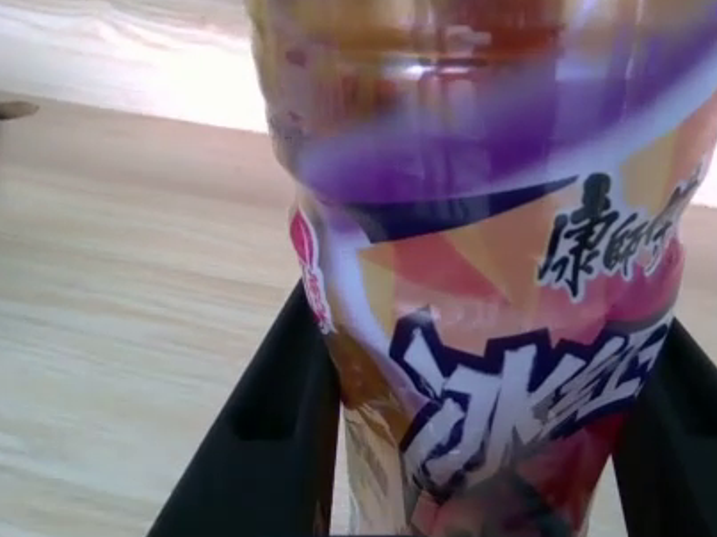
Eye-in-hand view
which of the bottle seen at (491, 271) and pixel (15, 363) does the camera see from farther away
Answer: pixel (15, 363)
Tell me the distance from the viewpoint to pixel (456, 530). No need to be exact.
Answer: about 4 in
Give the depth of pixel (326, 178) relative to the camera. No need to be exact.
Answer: about 3 in
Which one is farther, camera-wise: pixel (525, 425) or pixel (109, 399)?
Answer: pixel (109, 399)
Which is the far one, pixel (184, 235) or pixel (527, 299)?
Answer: pixel (184, 235)
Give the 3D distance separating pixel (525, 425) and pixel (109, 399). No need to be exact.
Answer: about 10 in
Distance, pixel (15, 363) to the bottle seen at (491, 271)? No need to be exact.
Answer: about 12 in
